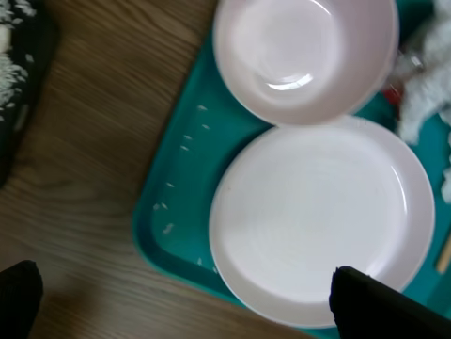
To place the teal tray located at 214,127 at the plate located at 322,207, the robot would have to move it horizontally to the right in the image.
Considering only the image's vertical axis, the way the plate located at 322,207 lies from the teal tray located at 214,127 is down.
